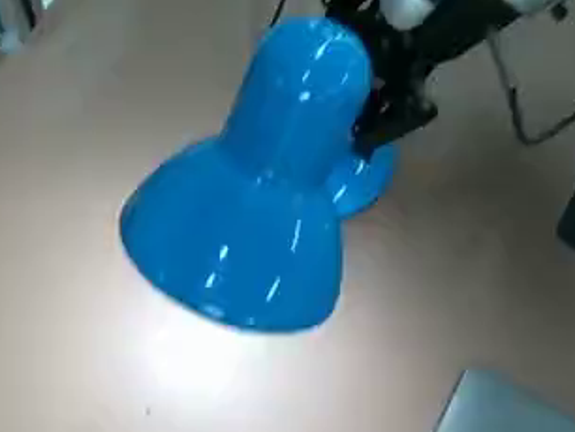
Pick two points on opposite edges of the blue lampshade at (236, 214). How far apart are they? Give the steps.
Real size ≈ 12.0 cm
Edges: (220, 320), (262, 44)
Apparent size = √((262 − 220)² + (320 − 44)²) = 279 px
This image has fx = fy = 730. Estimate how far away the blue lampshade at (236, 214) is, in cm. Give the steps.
Distance from the camera = focal length × real size / apparent size = 730 × 12.0 / 279 = 31.4 cm
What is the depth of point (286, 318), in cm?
32.5
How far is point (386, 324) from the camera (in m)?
0.607
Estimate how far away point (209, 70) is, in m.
0.643
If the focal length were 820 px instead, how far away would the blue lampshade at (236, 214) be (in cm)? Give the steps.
Distance from the camera = focal length × real size / apparent size = 820 × 12.0 / 279 = 35.3 cm
